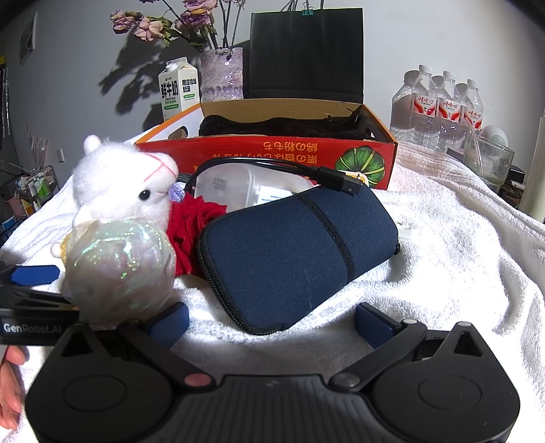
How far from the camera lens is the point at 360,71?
0.380 metres

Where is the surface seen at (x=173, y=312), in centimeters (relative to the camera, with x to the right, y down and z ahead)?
(-4.4, 3.0, 10.3)

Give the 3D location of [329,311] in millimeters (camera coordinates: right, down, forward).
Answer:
(31, 37, 137)

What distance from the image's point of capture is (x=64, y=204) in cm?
29.5

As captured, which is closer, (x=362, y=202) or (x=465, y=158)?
(x=362, y=202)

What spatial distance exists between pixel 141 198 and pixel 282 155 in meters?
0.190

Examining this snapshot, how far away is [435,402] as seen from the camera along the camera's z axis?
41mm

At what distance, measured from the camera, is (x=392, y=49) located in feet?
1.310

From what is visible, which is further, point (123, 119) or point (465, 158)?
point (123, 119)

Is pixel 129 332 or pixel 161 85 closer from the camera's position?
pixel 129 332

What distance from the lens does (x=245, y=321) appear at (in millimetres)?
118

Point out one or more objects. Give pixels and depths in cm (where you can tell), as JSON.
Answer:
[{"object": "orange cardboard box", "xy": [273, 153]}, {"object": "red rose", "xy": [194, 225]}, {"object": "iridescent wrapped ball", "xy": [119, 269], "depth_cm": 8.3}, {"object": "black USB cable", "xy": [337, 179]}, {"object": "vase", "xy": [221, 73], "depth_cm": 46.6}, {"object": "navy pouch", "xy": [296, 256], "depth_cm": 13.0}]

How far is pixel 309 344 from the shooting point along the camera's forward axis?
0.124m

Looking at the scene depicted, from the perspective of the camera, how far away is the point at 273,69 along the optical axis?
0.442m

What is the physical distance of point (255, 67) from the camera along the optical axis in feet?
1.469

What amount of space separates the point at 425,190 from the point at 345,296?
0.707ft

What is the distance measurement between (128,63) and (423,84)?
930 mm

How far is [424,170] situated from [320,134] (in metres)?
0.172
